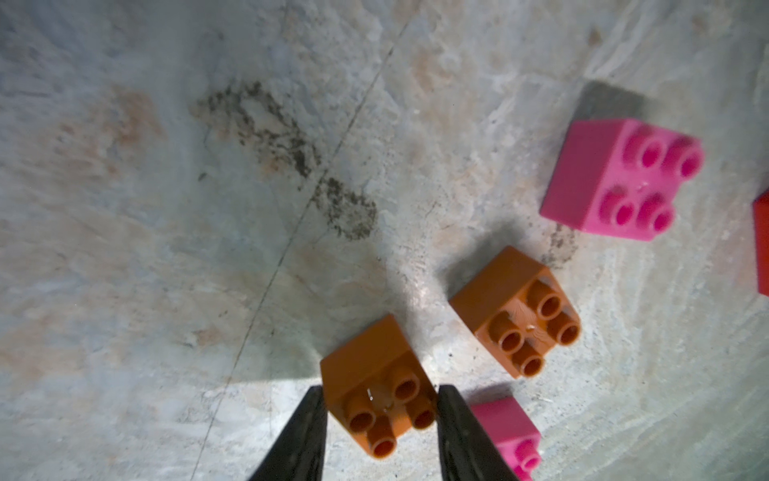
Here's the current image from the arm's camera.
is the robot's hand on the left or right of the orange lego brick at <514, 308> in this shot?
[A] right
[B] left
B

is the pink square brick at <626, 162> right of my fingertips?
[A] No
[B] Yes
B

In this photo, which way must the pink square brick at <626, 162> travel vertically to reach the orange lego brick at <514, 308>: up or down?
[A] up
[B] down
B

